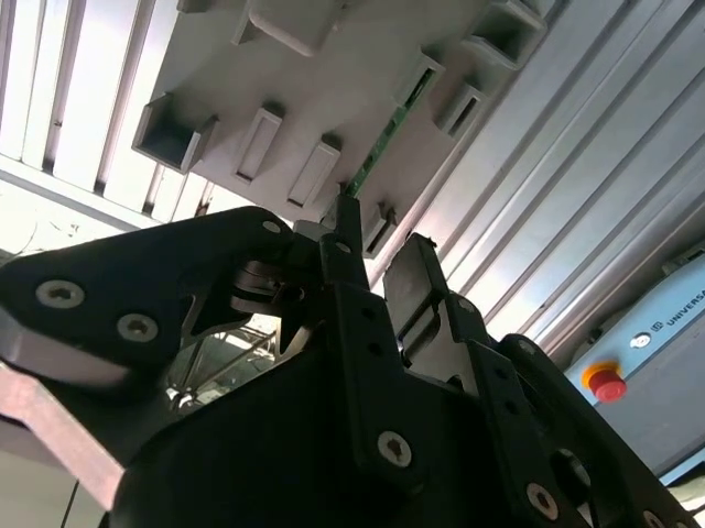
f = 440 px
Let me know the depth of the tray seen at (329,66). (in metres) It's about 0.295 metres away.
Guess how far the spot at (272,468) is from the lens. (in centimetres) Maybe 6.2 centimetres.
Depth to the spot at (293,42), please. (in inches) 6.5 inches, roughly.
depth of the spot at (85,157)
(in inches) The camera is 13.2 inches from the spot at (85,157).
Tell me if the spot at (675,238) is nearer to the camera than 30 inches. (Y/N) Y
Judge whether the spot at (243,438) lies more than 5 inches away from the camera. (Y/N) N
